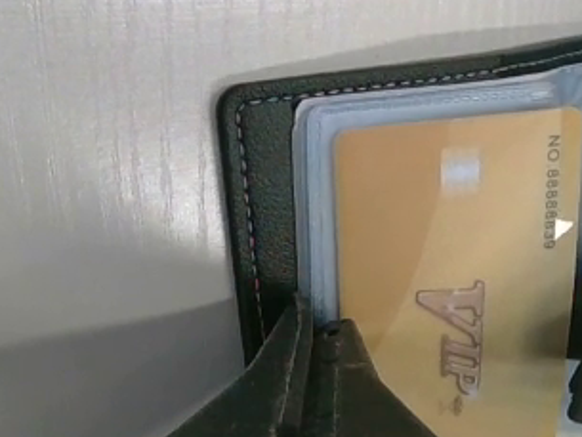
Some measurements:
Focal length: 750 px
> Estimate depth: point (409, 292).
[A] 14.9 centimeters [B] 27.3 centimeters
[A]
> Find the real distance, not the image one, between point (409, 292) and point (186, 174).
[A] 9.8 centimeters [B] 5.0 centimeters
[B]
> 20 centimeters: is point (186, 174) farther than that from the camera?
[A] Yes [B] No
[B]
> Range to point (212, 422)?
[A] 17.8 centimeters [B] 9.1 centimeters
[B]
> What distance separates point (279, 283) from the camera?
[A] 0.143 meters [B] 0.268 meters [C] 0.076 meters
[A]
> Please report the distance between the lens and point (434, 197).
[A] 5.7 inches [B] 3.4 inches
[A]
